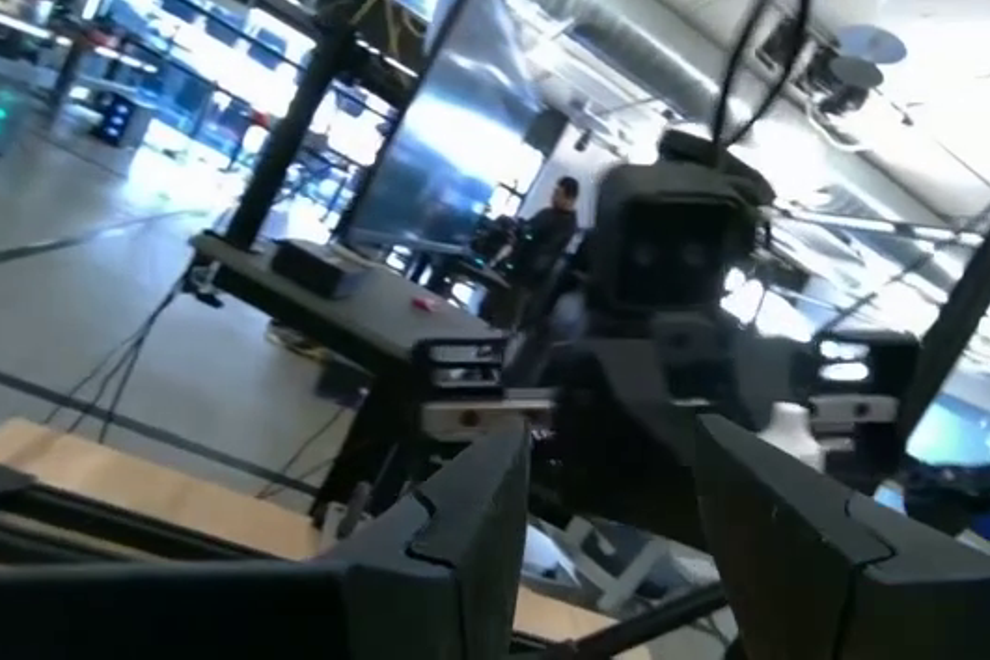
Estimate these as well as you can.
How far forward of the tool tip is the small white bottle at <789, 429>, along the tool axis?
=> 7.8 centimeters
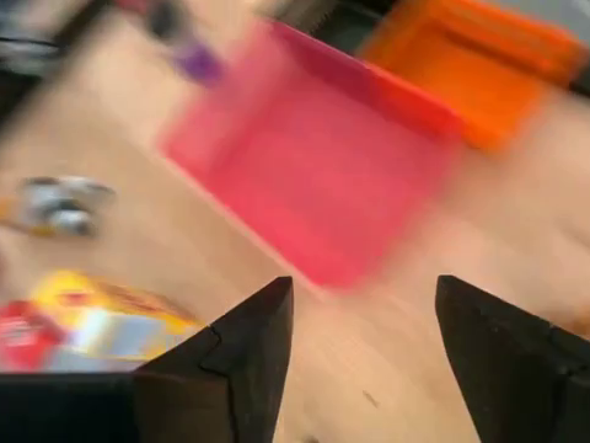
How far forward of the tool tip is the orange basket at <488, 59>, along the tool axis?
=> 33.3 centimeters
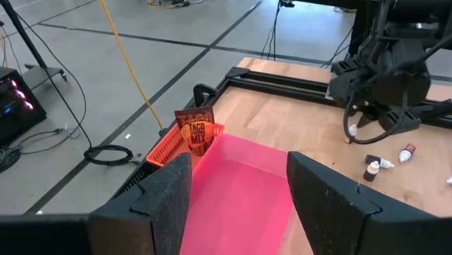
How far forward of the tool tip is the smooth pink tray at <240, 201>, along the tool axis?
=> 30.3 centimeters
